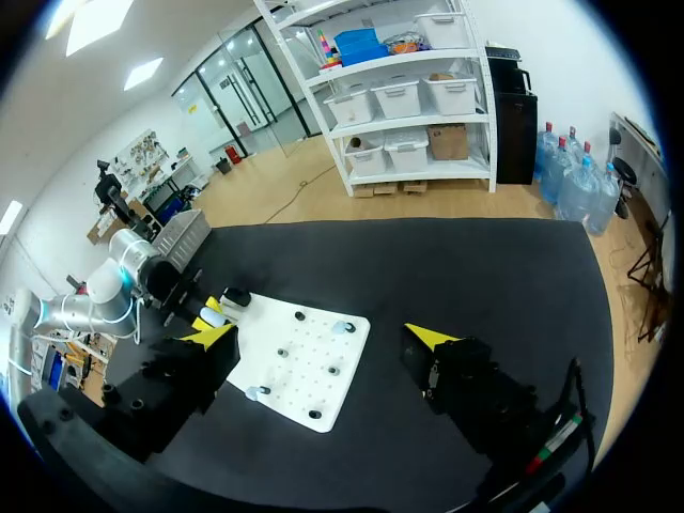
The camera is 27.5cm above the tabletop.
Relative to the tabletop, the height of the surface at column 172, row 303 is 8.8cm.
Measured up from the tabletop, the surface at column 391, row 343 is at 0.0cm.
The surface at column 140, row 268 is 17.2cm above the tabletop.
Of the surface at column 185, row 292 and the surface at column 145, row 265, the surface at column 145, row 265 is higher.
